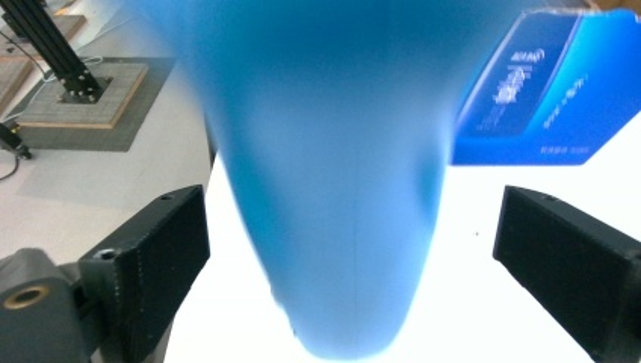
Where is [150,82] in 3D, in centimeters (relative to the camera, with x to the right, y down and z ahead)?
(-75.4, -43.9, 145.3)

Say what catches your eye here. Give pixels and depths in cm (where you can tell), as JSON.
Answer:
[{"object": "blue carton", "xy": [546, 91], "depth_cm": 26.0}, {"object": "bottle", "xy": [325, 188]}]

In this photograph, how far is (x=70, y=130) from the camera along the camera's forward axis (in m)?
1.293

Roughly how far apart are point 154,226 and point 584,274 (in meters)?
0.093

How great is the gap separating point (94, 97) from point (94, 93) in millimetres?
22

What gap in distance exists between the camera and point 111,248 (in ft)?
0.207

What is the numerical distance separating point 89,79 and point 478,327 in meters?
1.628

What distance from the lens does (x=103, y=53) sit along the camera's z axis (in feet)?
5.139

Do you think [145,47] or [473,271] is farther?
[145,47]

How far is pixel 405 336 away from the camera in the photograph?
0.248 meters

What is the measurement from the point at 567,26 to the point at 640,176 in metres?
0.217

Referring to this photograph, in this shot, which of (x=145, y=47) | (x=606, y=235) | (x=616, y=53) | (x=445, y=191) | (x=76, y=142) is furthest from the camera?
(x=145, y=47)

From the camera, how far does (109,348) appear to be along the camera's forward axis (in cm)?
6.3

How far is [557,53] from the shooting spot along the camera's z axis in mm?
233

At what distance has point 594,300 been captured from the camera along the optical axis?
0.067 metres

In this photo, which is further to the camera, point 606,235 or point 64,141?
point 64,141

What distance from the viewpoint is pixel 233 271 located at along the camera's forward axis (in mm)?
281

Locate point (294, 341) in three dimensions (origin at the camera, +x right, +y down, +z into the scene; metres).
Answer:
(-0.020, 0.121, 0.249)
